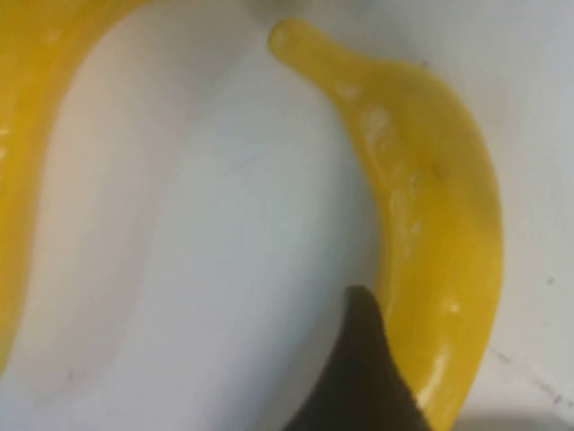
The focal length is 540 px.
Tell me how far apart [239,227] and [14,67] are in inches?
3.38

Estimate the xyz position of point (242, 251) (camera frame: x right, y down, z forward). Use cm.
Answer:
(-1.6, 0.9, 19.7)

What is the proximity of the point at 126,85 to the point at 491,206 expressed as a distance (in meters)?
0.129

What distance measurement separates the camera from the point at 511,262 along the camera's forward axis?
0.188 metres

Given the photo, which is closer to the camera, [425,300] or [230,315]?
[425,300]

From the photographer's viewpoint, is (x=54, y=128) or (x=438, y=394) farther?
(x=54, y=128)

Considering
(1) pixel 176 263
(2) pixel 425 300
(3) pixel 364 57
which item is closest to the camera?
(2) pixel 425 300

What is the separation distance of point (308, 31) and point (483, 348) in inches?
4.56

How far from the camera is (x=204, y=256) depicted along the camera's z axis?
199mm

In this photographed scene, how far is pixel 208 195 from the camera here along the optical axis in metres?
0.196

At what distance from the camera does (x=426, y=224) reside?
6.23 inches

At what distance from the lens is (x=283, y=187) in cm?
19.3

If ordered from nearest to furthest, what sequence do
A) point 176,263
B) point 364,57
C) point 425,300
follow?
point 425,300 → point 364,57 → point 176,263

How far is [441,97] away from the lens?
166mm

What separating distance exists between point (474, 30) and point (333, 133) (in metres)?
0.056

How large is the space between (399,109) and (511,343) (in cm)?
9.3

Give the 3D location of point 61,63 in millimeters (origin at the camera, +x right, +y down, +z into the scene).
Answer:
(-71, -52, 174)

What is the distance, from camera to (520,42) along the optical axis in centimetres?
17.9

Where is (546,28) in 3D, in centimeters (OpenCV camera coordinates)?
(8.5, -6.4, 17.8)

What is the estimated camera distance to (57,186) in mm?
200

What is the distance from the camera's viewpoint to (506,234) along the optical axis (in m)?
0.187

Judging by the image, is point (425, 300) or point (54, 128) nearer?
point (425, 300)

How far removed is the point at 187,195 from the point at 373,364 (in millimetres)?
125
